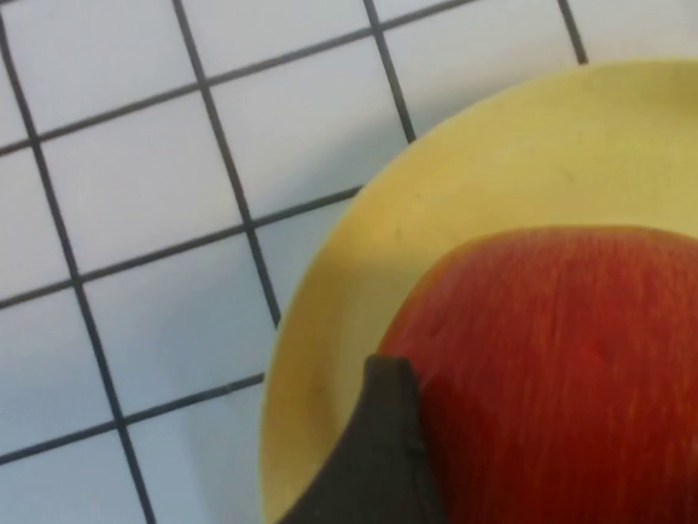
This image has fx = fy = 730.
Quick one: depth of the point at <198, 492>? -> 19.3 cm.
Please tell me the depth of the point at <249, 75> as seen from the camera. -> 19.6 cm.
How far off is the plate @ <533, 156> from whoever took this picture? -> 18.2 cm.
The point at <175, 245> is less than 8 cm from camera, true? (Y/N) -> N.
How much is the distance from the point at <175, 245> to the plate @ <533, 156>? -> 9.6 cm.
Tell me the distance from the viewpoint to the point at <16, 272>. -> 19.9 cm.
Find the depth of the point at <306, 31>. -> 19.5 cm.
